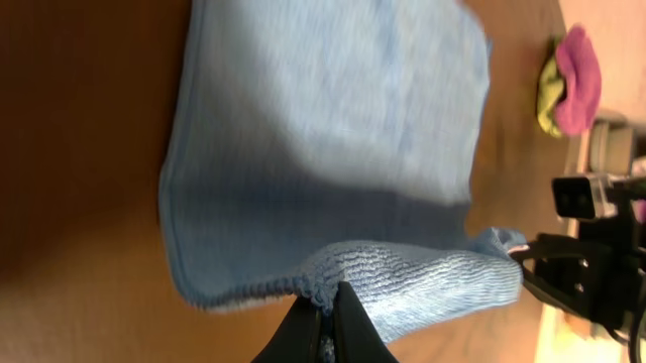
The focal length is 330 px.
The point at (591,28) and the point at (118,32): which is further from the camera? That's the point at (591,28).
How far would I have to move to get from the point at (158,251) to the point at (591,28) in a straight line (m)? Roughly is fine. About 0.86 metres, straight-line.
For the point at (578,263) and the point at (97,28), which is farther from the camera? The point at (578,263) is more distant.
Range to the point at (158,251) (m)? Roughly is fine. Its depth is about 0.12 metres.
Under 0.2 metres from the camera, the point at (526,41)? (yes/no) no
Depth to the point at (26,231), please. [m] Roughly is fine. It's about 0.09 metres away.
